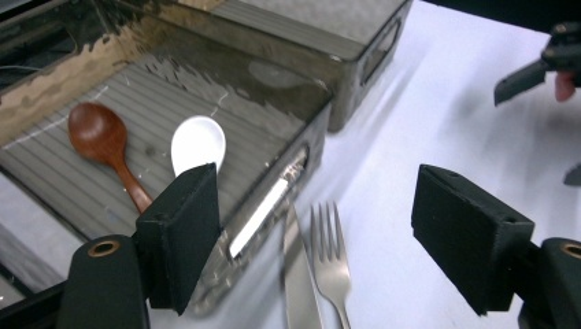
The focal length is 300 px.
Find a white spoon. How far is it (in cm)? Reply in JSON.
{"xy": [199, 140], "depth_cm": 24.3}
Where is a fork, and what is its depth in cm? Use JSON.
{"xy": [328, 244], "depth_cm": 21.2}
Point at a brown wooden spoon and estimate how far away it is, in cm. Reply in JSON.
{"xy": [97, 130], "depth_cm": 24.3}
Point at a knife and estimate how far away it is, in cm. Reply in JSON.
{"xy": [303, 314], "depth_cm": 18.2}
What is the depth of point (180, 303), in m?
0.071
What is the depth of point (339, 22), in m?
0.351
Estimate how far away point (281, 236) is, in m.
0.214
